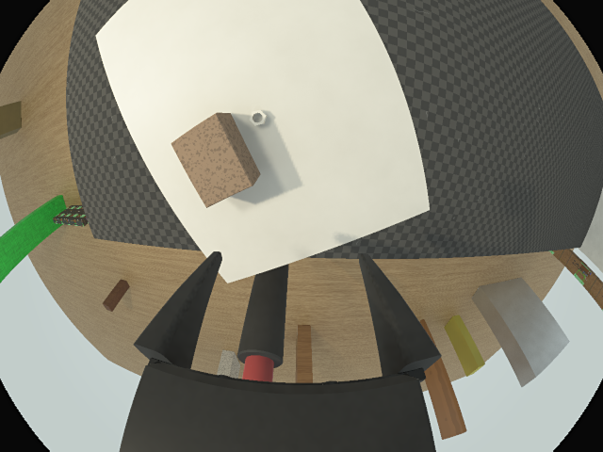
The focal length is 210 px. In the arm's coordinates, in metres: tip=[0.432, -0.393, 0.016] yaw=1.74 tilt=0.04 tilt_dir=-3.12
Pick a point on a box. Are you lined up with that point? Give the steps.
Box: at (216, 158)
Where the gripper would land: (293, 207)
Error right in the image ≈ -0.059 m
Error up in the image ≈ 0.059 m
Image right, in the arm's axes = (cos(yaw), sin(yaw)) = (cos(1.74), sin(1.74)) = (-0.168, 0.986)
Image up, in the arm's axes = (-sin(yaw), cos(yaw)) = (-0.986, -0.168)
Move = error right × image right + error up × image up = -0.059 × (-0.168, 0.986) + 0.059 × (-0.986, -0.168) = (-0.048, -0.068) m
New position = tip + move = (0.432, -0.393) + (-0.048, -0.068) = (0.384, -0.461) m
Length of the move = √((-0.048)² + (-0.068)²) = 0.083 m
Lined up (within 0.02 m)? 0.083 ≥ 0.02, so no
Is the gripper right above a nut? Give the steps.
Nut: at (252, 117)
Where the gripper would land: (293, 207)
Error right in the image ≈ -0.034 m
Error up in the image ≈ 0.089 m
Image right, in the arm's axes = (cos(yaw), sin(yaw)) = (cos(1.74), sin(1.74)) = (-0.168, 0.986)
Image up, in the arm's axes = (-sin(yaw), cos(yaw)) = (-0.986, -0.168)
Move = error right × image right + error up × image up = -0.034 × (-0.168, 0.986) + 0.089 × (-0.986, -0.168) = (-0.082, -0.048) m
New position = tip + move = (0.432, -0.393) + (-0.082, -0.048) = (0.350, -0.441) m
Length of the move = √((-0.082)² + (-0.048)²) = 0.095 m
Lined up (within 0.02 m)? 0.095 ≥ 0.02, so no
